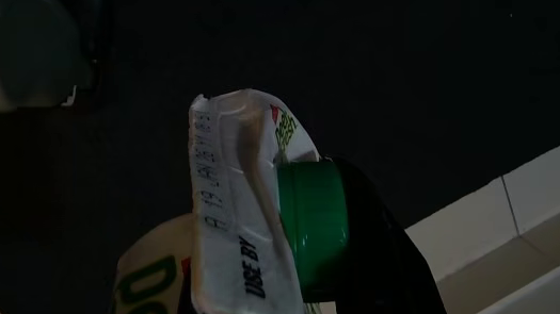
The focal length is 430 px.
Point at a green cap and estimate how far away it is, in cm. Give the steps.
Pixel: (314, 214)
Endpoints: (309, 162), (321, 300)
Apparent span = √((321 − 309)² + (300 − 162)²) = 139 px
Real span ≈ 2.3 cm
Depth = focal length × real span ÷ apparent span = 430 × 2.3 ÷ 139 = 7.1 cm
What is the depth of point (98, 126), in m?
0.619
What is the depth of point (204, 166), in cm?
6.9
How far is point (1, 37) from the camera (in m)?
0.242
